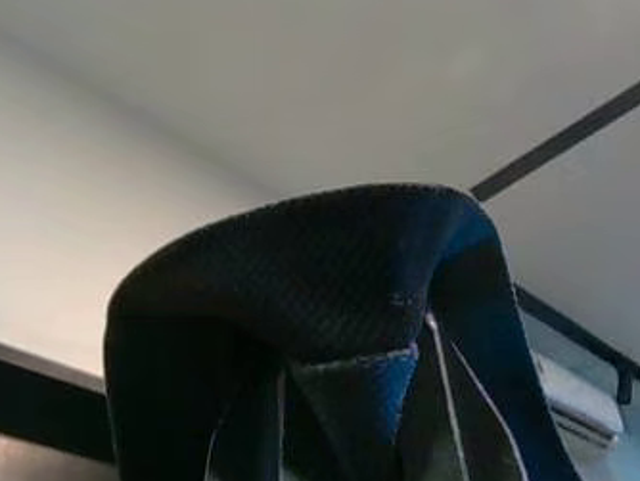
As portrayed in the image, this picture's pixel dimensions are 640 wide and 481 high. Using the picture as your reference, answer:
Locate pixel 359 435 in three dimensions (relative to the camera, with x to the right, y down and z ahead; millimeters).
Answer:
(4, 19, 77)

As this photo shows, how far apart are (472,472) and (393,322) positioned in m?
0.02

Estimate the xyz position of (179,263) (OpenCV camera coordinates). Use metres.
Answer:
(-0.016, 0.002, 0.086)

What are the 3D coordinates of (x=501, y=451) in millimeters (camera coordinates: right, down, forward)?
(17, 19, 74)

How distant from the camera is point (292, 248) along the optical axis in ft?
0.27

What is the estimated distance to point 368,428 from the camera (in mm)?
77

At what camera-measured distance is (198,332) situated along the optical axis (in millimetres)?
93

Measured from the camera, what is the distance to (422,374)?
0.08m

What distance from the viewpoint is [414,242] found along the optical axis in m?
0.08

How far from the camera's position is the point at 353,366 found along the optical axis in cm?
7.8

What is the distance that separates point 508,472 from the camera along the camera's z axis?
73 millimetres

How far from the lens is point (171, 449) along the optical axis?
0.10 metres

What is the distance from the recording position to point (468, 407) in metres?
0.08
